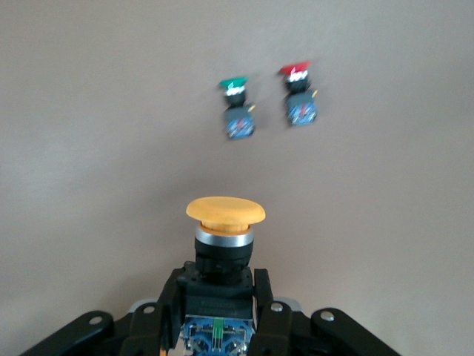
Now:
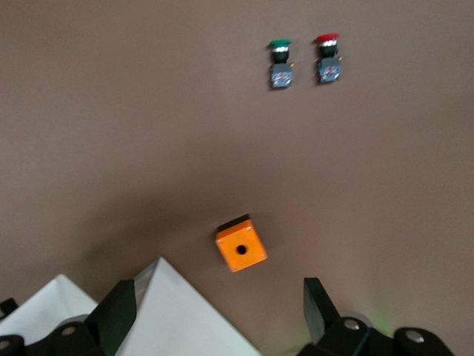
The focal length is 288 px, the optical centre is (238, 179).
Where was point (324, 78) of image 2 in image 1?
[295, 121]
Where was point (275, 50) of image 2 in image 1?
[227, 93]
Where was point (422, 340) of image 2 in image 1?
on the gripper
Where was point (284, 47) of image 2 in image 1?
[238, 87]
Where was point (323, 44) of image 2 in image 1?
[289, 78]
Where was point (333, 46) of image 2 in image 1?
[302, 80]
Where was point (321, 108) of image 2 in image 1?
[297, 156]
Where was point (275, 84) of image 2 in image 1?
[232, 135]
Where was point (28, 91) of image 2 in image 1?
out of view
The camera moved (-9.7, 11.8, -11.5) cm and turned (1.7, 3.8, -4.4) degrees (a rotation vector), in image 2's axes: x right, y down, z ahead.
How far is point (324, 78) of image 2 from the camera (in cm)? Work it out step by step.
Match in image 1: (295, 121)
Lens distortion: small
Corrected for the turn = (295, 121) rotated by (-1.7, -3.8, 4.4) degrees = (279, 134)
Parallax in y = 134 - 78 = 56 px
Pixels from centre = 134 - 179 = -45 px
Depth = (focal length * move down - pixels from centre * move ahead) / parallax = (288 * 11.8 - (-45) * (-11.5)) / 56 = (3398.4 - 517.5) / 56 = 2880.9 / 56 = 51.4 cm
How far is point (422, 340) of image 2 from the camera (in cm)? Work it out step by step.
Match in image 1: it moves with the camera, so can't triangulate
Depth by eye: about 9.2 cm
